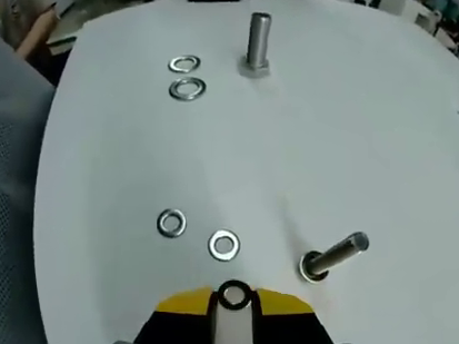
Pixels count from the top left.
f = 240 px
Q1. Guess how far the small steel washer located at (171, 214) is from the lens. A rough figure will do. Tell me briefly.
A1. In camera coordinates, the small steel washer located at (171, 214) has a depth of 6 inches.

Q2. The small steel washer located at (171, 214) less wide than 0.3 inches? Answer yes or no.
A2. No

